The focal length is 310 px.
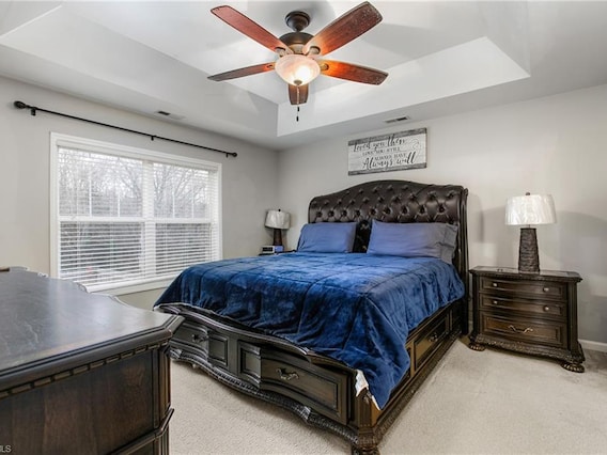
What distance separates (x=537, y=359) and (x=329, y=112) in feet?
10.9

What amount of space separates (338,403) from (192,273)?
60.7 inches

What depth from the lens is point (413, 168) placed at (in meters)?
3.89

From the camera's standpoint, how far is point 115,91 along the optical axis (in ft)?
9.59

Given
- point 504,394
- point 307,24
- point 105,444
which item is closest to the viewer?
point 105,444

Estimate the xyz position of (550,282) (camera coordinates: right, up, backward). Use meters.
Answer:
(2.06, -0.46, -2.56)

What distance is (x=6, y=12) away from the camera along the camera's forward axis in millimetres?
2055

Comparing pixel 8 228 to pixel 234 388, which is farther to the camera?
pixel 8 228

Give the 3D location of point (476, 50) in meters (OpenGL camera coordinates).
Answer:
(1.59, 1.63, -2.83)

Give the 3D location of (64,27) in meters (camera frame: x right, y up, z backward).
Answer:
(-1.84, 1.54, -2.42)

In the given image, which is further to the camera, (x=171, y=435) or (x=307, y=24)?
(x=307, y=24)

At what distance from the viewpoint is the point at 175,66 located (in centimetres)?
317

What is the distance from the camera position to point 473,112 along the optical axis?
3.46 metres

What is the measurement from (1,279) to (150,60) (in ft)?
7.76

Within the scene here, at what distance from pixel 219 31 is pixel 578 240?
377 cm

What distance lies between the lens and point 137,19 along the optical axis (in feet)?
8.32

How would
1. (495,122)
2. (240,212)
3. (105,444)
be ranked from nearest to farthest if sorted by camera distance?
(105,444)
(495,122)
(240,212)

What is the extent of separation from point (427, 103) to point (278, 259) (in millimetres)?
2242

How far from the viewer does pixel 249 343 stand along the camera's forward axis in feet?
6.80

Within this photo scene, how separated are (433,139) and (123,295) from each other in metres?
3.98

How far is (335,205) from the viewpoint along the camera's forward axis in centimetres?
436

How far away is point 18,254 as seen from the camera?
2.71 metres

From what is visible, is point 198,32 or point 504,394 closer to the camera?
point 504,394
